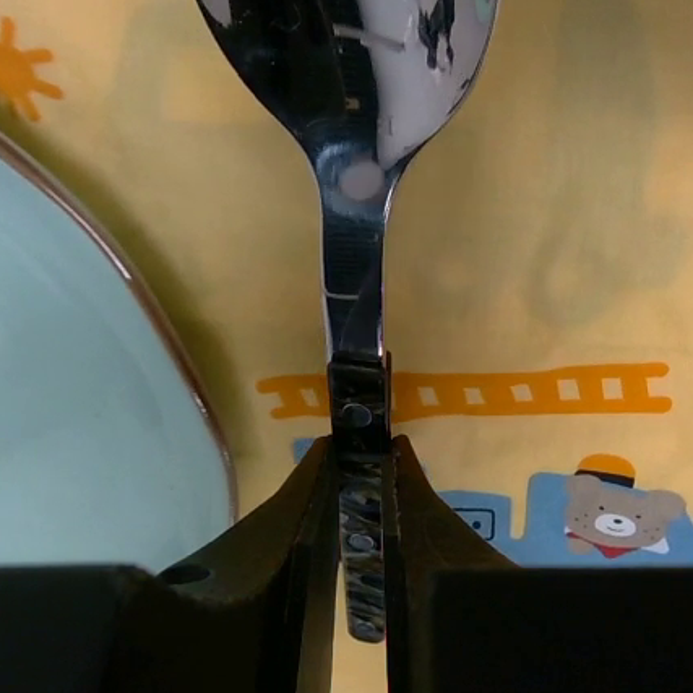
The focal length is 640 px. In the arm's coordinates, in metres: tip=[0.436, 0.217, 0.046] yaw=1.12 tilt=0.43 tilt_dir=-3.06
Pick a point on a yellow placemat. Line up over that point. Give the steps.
Yellow placemat: pixel (649, 223)
Spot straight below the gripper: (365, 447)
Gap right in the image ~ 0.055 m
Gap up in the image ~ 0.054 m
Image right, in the arm's axes = (cos(yaw), sin(yaw)) = (cos(1.12), sin(1.12)) = (0.436, 0.900)
Image up, in the arm's axes = (-sin(yaw), cos(yaw)) = (-0.900, 0.436)
Move = gap right * image right + gap up * image up = 0.055 * (0.436, 0.900) + 0.054 * (-0.900, 0.436) = (-0.025, 0.073) m
Goal = tip + move = (0.436, 0.217) + (-0.025, 0.073) = (0.411, 0.290) m
Length of the move = sqrt((-0.025)**2 + 0.073**2) = 0.077 m
Already lined up (within 0.02 m)? 0.077 >= 0.02, so no
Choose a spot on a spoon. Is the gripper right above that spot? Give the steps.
Spoon: pixel (364, 59)
Spot straight below the gripper: (365, 447)
Gap right in the image ~ 0.008 m
Gap up in the image ~ 0.083 m
Image right, in the arm's axes = (cos(yaw), sin(yaw)) = (cos(1.12), sin(1.12)) = (0.436, 0.900)
Image up, in the arm's axes = (-sin(yaw), cos(yaw)) = (-0.900, 0.436)
Move = gap right * image right + gap up * image up = 0.008 * (0.436, 0.900) + 0.083 * (-0.900, 0.436) = (-0.071, 0.043) m
Goal = tip + move = (0.436, 0.217) + (-0.071, 0.043) = (0.365, 0.260) m
Length of the move = sqrt((-0.071)**2 + 0.043**2) = 0.083 m
Lined up (within 0.02 m)? 0.083 >= 0.02, so no
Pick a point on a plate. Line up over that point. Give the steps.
Plate: pixel (39, 426)
Spot straight below the gripper: (365, 447)
Gap right in the image ~ -0.094 m
Gap up in the image ~ -0.009 m (measured in the arm's xy plane; from this camera angle, the point appears above the landing spot)
Image right, in the arm's axes = (cos(yaw), sin(yaw)) = (cos(1.12), sin(1.12)) = (0.436, 0.900)
Image up, in the arm's axes = (-sin(yaw), cos(yaw)) = (-0.900, 0.436)
Move = gap right * image right + gap up * image up = -0.094 * (0.436, 0.900) + (-0.009) * (-0.900, 0.436) = (-0.033, -0.089) m
Goal = tip + move = (0.436, 0.217) + (-0.033, -0.089) = (0.403, 0.128) m
Length of the move = sqrt((-0.033)**2 + (-0.089)**2) = 0.095 m
Already lined up (within 0.02 m)? 0.095 >= 0.02, so no
